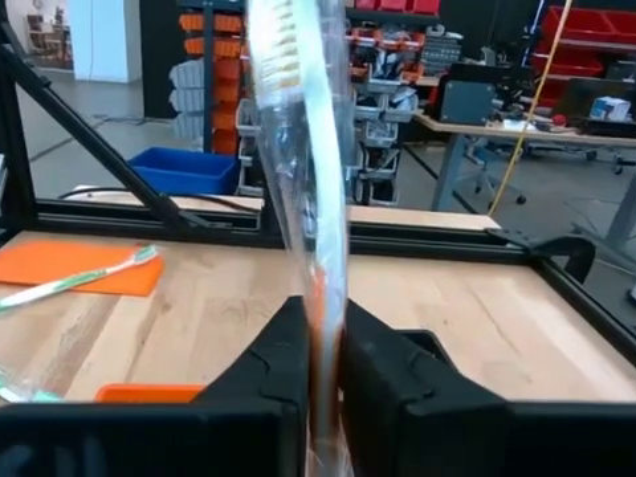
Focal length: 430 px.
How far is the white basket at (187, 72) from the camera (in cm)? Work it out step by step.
True size ≈ 19.9 cm
Edge pixels: (170, 74), (203, 74)
Size in pixels = 203 − 170 = 33 px
Distance from the camera = focal length × true size ÷ size in pixels = 430 × 19.9 ÷ 33 = 259.3 cm
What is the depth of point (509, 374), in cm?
40.5
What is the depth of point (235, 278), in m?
0.523
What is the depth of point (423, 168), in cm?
371.4
